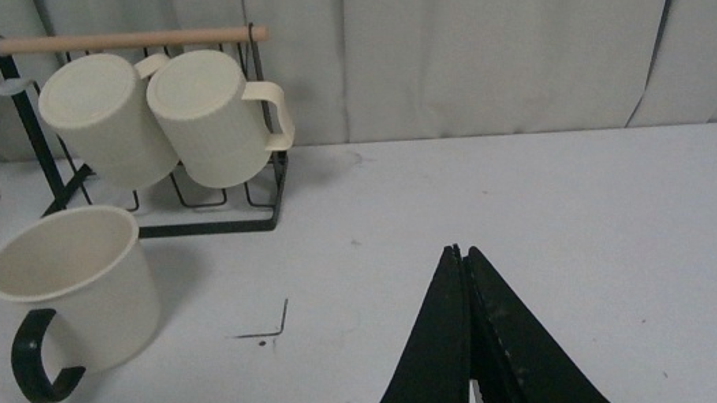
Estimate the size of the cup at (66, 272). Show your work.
True size ≈ 11.4 cm
Endpoints: (49, 216), (97, 370)
Size in pixels = √((97 - 49)² + (370 - 216)²) = 161 px
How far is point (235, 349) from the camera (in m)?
0.398
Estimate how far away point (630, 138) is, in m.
0.639
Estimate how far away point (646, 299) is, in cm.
43.0
